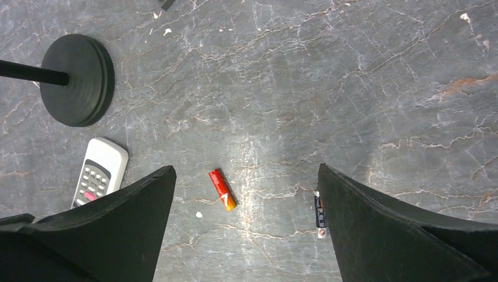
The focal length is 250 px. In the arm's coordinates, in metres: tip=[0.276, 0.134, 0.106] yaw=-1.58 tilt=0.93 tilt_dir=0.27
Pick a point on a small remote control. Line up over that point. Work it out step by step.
Small remote control: pixel (106, 157)
Spot straight below the gripper: (281, 159)
Gap right in the picture ≈ -0.203 m
Gap up in the picture ≈ -0.001 m
Picture right, in the arm's axes = (cos(yaw), sin(yaw)) = (cos(-1.58), sin(-1.58)) = (-0.009, -1.000)
Picture up, in the arm's axes = (-sin(yaw), cos(yaw)) = (1.000, -0.009)
Move = gap right × picture right + gap up × picture up = -0.203 × (-0.009, -1.000) + (-0.001) × (1.000, -0.009) = (0.001, 0.203) m
Target = tip + move = (0.276, 0.134) + (0.001, 0.203) = (0.277, 0.337) m
Length of the move = √(0.001² + 0.203²) = 0.203 m
Lined up before moving (within 0.02 m)? 0.203 ≥ 0.02, so no
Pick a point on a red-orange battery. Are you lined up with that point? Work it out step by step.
Red-orange battery: pixel (215, 174)
Spot straight below the gripper: (281, 159)
Gap right in the picture ≈ -0.066 m
Gap up in the picture ≈ -0.017 m
Picture right, in the arm's axes = (cos(yaw), sin(yaw)) = (cos(-1.58), sin(-1.58)) = (-0.009, -1.000)
Picture up, in the arm's axes = (-sin(yaw), cos(yaw)) = (1.000, -0.009)
Move = gap right × picture right + gap up × picture up = -0.066 × (-0.009, -1.000) + (-0.017) × (1.000, -0.009) = (-0.016, 0.066) m
Target = tip + move = (0.276, 0.134) + (-0.016, 0.066) = (0.260, 0.200) m
Length of the move = √((-0.016)² + 0.066²) = 0.068 m
Lined up (within 0.02 m)? 0.068 ≥ 0.02, so no
